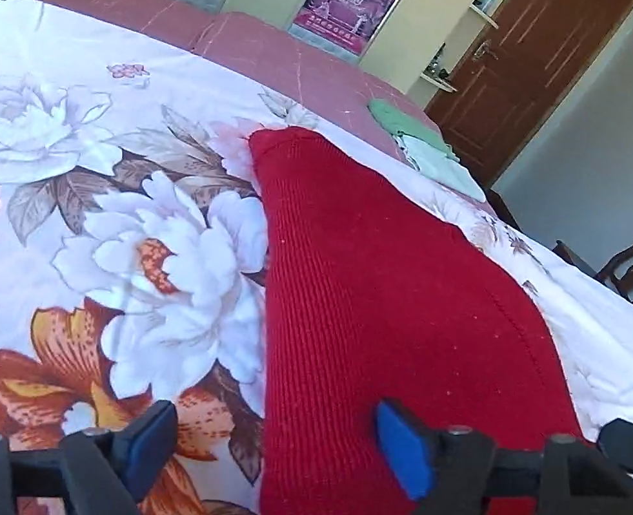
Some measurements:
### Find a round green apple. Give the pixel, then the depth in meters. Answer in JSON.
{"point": null, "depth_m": null}

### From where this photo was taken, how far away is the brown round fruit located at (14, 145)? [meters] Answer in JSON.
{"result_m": null}

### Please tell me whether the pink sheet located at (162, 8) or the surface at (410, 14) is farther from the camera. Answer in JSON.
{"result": "surface at (410, 14)"}

